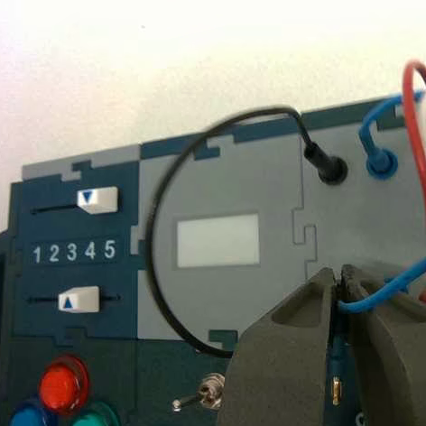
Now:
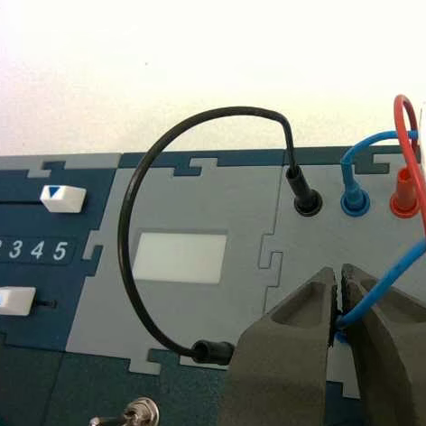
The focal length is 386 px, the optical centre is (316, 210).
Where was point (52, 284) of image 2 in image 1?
[111, 280]
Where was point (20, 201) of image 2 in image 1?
[63, 206]
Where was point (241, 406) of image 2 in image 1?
on the gripper
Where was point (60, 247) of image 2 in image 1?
[109, 246]
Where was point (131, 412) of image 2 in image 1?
[205, 388]
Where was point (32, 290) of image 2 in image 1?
[95, 289]
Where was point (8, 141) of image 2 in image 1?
[38, 134]
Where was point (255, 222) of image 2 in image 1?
[283, 198]
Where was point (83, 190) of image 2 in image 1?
[114, 189]
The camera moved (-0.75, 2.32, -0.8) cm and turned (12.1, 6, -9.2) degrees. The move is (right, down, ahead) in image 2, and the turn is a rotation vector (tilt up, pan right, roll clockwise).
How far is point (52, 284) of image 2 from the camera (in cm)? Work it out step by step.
Same point in image 1: (111, 280)
Lens distortion: small
Corrected for the turn = (111, 280) rotated by (-12.1, -6, 9.2) degrees = (25, 334)
Shift in y = 334 - 284 = 50 px
Pixels from centre = 334 - 210 = 124 px
Depth = (focal length × move down - pixels from centre × move ahead) / shift = (386 × 2.32 - 124 × (-0.8)) / 50 = (895.52 - (-99.2)) / 50 = 994.72 / 50 = 19.9 cm
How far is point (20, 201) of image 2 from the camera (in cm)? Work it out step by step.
Same point in image 1: (63, 206)
Lens distortion: small
Corrected for the turn = (63, 206) rotated by (-12.1, -6, 9.2) degrees = (-4, 243)
Shift in y = 243 - 201 = 42 px
Pixels from centre = 243 - 210 = 33 px
Depth = (focal length × move down - pixels from centre × move ahead) / shift = (386 × 2.32 - 33 × (-0.8)) / 42 = (895.52 - (-26.4)) / 42 = 921.92 / 42 = 22.0 cm
